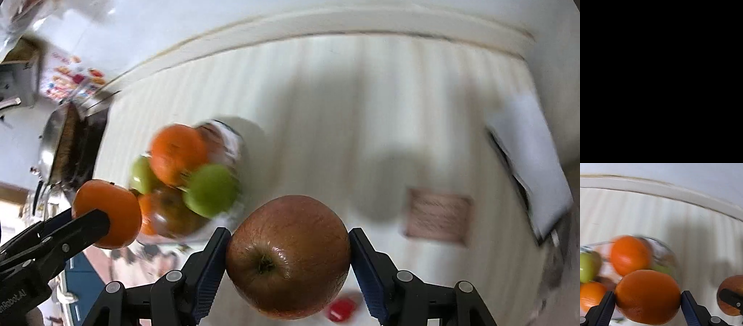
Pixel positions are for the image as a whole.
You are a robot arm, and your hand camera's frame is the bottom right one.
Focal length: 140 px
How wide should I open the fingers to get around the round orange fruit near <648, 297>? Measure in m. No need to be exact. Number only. 0.06
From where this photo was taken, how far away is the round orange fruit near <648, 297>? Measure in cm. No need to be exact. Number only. 10
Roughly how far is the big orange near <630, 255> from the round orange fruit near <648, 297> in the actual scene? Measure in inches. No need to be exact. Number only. 5
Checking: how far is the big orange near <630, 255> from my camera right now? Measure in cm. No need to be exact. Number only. 23
